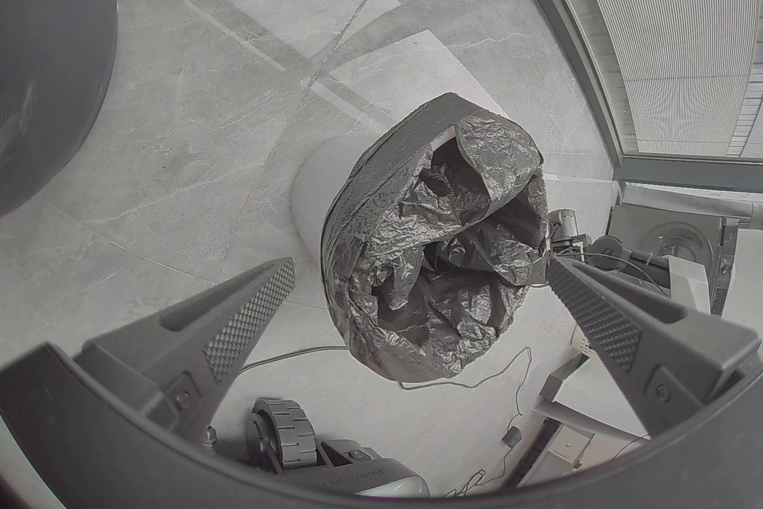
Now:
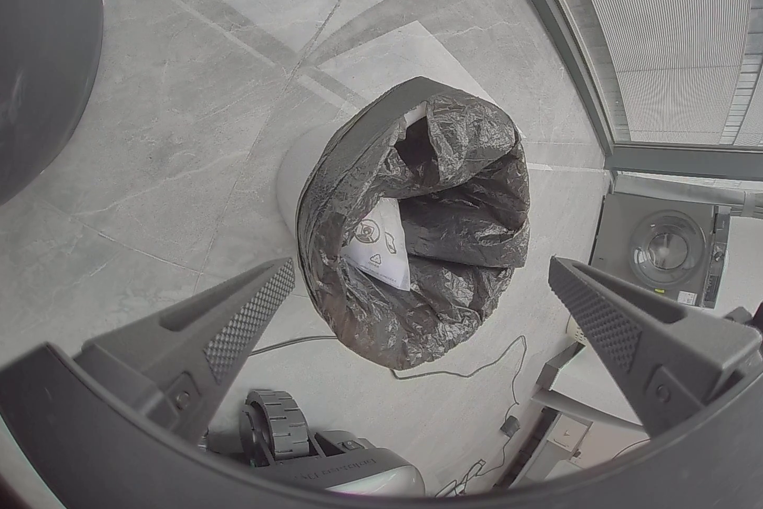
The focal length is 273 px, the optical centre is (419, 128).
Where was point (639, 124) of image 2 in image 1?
[647, 134]
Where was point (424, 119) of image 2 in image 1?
[452, 141]
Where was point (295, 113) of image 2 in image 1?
[310, 125]
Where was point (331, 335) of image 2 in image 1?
[341, 346]
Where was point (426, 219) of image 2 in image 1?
hidden
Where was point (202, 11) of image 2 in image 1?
[218, 20]
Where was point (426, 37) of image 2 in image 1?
[440, 48]
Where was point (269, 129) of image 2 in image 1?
[285, 140]
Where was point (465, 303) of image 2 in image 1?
[483, 321]
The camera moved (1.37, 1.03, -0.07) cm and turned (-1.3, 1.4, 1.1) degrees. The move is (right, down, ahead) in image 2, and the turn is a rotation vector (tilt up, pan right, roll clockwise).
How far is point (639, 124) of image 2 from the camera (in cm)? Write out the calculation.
In image 1: (647, 134)
Lens distortion: too large to triangulate
Depth ≈ 124.1 cm
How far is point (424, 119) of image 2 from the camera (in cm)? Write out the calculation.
In image 1: (452, 141)
Lens distortion: small
Corrected for the turn = (452, 141) rotated by (1.3, -1.4, -1.1) degrees = (445, 134)
Shift in x = 445 − 424 = 21 px
Pixels from centre = 445 − 419 = 26 px
Depth = (focal length × move right − pixels from centre × move ahead) / shift = (273 × 1.37 − 26 × (-0.07)) / 21 = (374.01 − (-1.82)) / 21 = 375.83 / 21 = 17.9 cm
